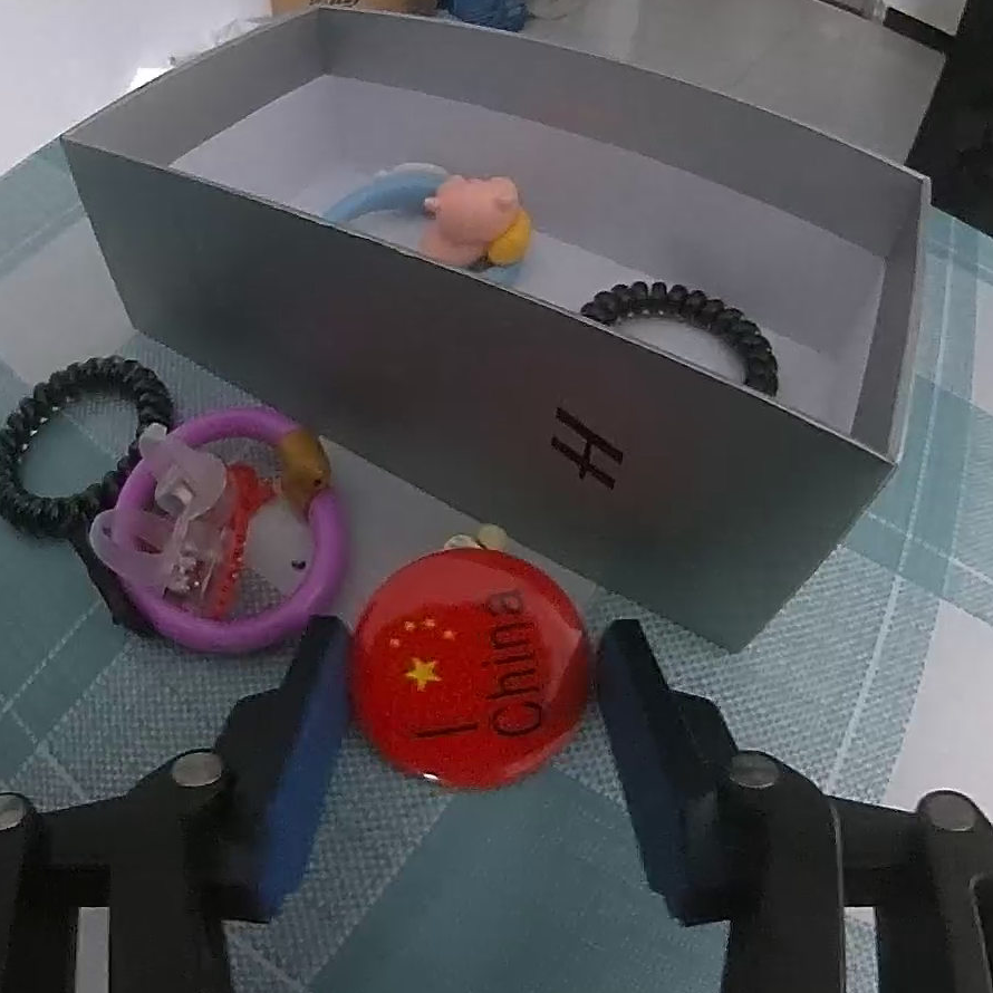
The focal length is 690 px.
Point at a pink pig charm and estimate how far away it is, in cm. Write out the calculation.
Pixel: (471, 210)
Edges: (432, 220), (514, 222)
Size in the image = √((514 - 432)² + (222 - 220)²) = 82 px
Actual size ≈ 2.2 cm
Distance from the camera = focal length × actual size / size in the image = 690 × 2.2 / 82 = 18.5 cm
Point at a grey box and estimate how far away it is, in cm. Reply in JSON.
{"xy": [700, 497], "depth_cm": 10.0}
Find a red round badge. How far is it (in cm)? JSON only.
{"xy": [471, 663], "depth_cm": 11.3}
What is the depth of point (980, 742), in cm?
11.0
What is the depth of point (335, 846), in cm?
10.5
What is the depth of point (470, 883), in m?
0.10
